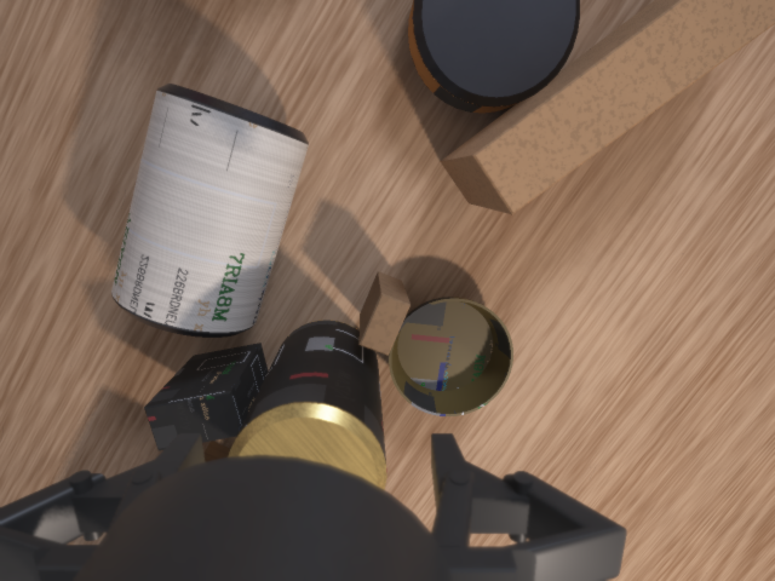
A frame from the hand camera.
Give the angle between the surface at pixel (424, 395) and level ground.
75°
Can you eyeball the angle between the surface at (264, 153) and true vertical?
51°
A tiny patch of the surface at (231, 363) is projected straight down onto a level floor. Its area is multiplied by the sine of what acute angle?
0°
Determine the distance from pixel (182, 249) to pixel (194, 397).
74 millimeters
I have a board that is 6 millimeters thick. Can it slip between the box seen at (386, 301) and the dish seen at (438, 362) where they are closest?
no
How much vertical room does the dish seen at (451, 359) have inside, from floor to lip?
22 millimeters
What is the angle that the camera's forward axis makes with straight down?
14°
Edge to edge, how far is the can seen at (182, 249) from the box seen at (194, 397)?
21 millimeters
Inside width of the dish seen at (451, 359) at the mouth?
71 millimeters
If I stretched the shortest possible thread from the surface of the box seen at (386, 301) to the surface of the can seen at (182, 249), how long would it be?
56 millimeters
